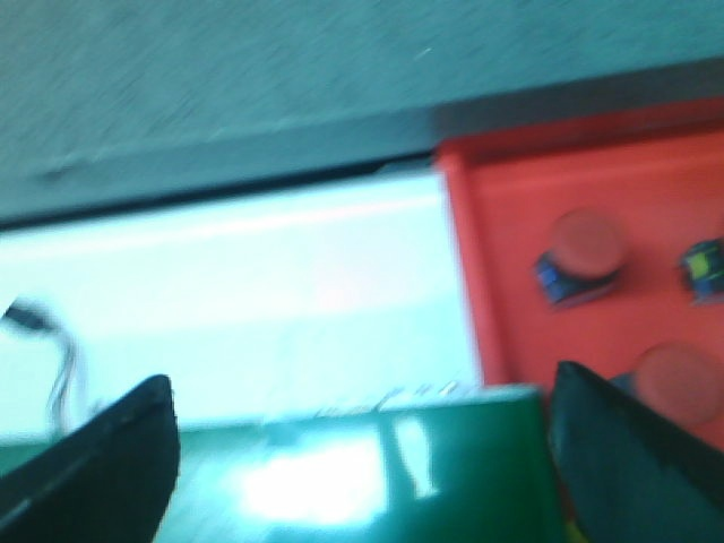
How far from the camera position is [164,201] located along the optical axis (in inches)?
17.32

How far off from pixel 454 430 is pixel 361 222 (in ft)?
0.571

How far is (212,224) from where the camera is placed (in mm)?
420

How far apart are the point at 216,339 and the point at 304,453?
0.135 m

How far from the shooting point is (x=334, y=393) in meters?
0.359

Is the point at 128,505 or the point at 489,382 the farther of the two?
the point at 489,382

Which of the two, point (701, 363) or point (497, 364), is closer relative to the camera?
point (701, 363)

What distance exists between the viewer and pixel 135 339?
15.65 inches

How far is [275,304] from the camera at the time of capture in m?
0.388

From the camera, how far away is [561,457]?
10.9 centimetres

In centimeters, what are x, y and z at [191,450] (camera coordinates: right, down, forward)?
(-8.6, 9.9, 29.0)

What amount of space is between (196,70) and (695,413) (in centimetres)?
33.0

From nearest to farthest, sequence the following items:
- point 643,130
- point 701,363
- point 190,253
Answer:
point 701,363, point 643,130, point 190,253

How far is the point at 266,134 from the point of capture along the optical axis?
0.330m

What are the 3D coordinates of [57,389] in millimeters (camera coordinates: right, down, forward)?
(-210, 92, 393)

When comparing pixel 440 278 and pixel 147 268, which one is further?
pixel 147 268

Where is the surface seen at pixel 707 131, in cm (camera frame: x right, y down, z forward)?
(23.0, -8.4, 37.1)

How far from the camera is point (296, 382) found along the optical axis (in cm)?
36.5

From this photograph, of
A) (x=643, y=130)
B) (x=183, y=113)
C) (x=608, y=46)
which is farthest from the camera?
(x=643, y=130)

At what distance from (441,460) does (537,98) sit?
0.202 m

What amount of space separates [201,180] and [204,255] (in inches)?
2.15

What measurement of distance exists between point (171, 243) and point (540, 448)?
0.293 meters

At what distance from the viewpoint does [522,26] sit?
12.67 inches
